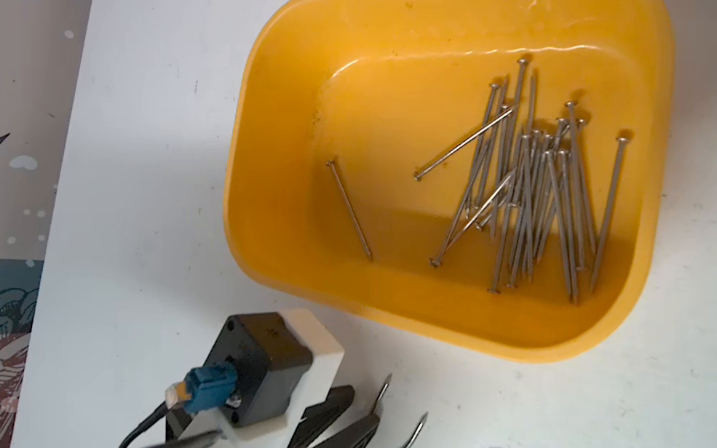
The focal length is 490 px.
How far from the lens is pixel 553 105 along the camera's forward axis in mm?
258

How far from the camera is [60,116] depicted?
2.099 ft

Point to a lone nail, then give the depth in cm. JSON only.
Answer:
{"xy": [351, 211], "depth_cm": 33.1}

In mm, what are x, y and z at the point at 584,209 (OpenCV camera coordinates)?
(117, -7, 244)

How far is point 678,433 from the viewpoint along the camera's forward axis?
0.713 ft

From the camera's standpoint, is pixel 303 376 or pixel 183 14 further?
pixel 183 14

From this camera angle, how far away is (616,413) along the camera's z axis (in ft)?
0.764

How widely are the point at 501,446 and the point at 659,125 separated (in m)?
0.175

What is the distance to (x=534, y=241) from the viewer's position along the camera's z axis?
0.257 m

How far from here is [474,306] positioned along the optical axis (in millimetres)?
257

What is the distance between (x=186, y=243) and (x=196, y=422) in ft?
0.788

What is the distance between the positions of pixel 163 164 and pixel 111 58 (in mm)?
166

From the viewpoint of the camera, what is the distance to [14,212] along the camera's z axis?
2.049ft

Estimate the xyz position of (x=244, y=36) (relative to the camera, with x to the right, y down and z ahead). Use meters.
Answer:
(-0.096, -0.152, 0.422)

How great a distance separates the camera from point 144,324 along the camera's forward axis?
468 mm

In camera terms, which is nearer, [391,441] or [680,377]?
[680,377]

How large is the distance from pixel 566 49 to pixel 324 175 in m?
0.175

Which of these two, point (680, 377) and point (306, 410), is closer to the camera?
point (680, 377)
